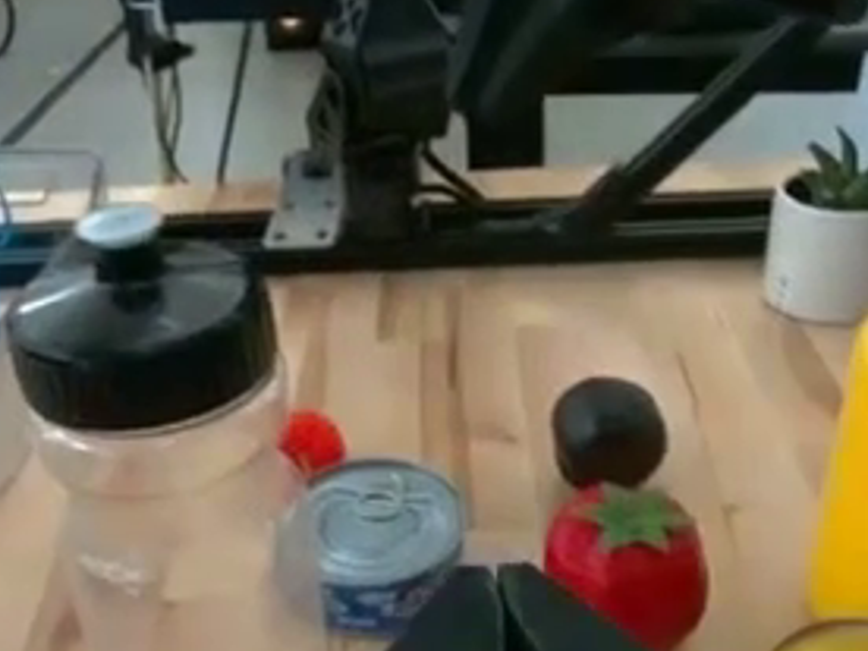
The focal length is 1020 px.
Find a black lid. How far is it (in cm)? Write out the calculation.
Pixel: (139, 325)
Opposite edges: (12, 339), (266, 293)
Apparent span = √((266 − 12)² + (339 − 293)²) = 258 px
Actual span ≈ 6.2 cm
Depth = focal length × actual span ÷ apparent span = 1020 × 6.2 ÷ 258 = 24.5 cm
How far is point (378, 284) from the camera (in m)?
0.706
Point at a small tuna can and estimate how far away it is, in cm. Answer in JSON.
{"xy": [385, 514], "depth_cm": 45.4}
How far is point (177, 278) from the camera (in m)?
0.255
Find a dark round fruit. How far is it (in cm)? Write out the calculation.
Pixel: (608, 435)
Opposite edges: (551, 432), (665, 432)
Apparent span = 665 − 551 = 114 px
Actual span ≈ 5.3 cm
Depth = focal length × actual span ÷ apparent span = 1020 × 5.3 ÷ 114 = 47.4 cm
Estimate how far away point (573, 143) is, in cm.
102.5
